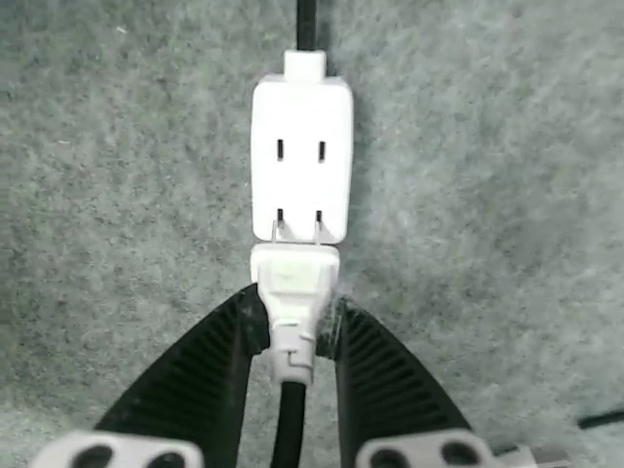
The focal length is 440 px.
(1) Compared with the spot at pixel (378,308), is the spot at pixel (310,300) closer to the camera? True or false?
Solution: true
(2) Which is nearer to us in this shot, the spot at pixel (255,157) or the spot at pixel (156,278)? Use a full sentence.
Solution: When the spot at pixel (255,157) and the spot at pixel (156,278) are compared by distance to the camera, the closer is the spot at pixel (255,157).
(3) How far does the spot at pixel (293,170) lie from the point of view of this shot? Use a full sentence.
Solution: The distance from the camera to the spot at pixel (293,170) is 5.5 inches.
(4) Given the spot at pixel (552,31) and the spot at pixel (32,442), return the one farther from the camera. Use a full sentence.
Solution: Comparing the spot at pixel (552,31) with the spot at pixel (32,442), the object at greater depth is the spot at pixel (32,442).
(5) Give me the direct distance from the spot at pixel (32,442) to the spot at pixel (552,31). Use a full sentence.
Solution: The segment joining the spot at pixel (32,442) and the spot at pixel (552,31) has a length of 11.6 inches.
